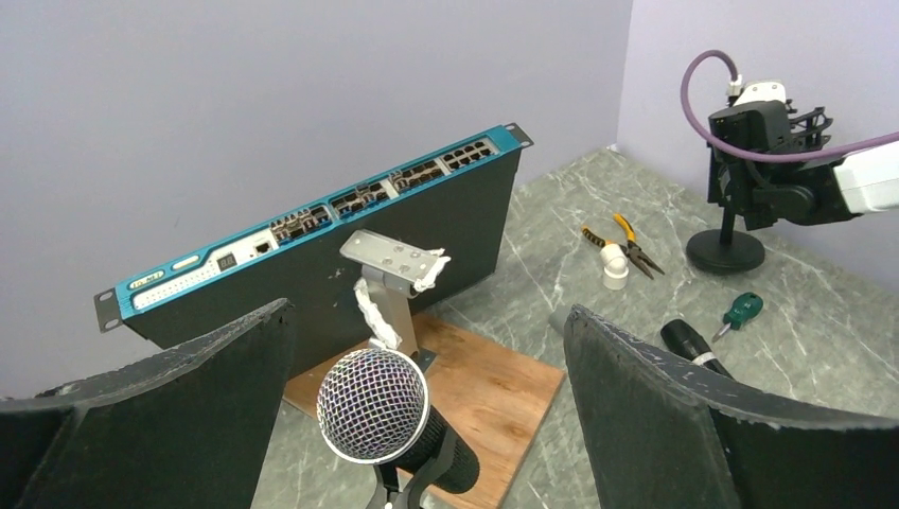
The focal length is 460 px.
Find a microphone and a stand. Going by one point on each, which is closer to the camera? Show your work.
Microphone: at (382, 424), depth ≈ 20.1 cm
Stand: at (725, 251), depth ≈ 73.4 cm
Comparison: 20.1 < 73.4
Answer: microphone
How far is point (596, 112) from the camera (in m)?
0.969
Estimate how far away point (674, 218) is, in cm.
83.5
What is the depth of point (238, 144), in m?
0.628
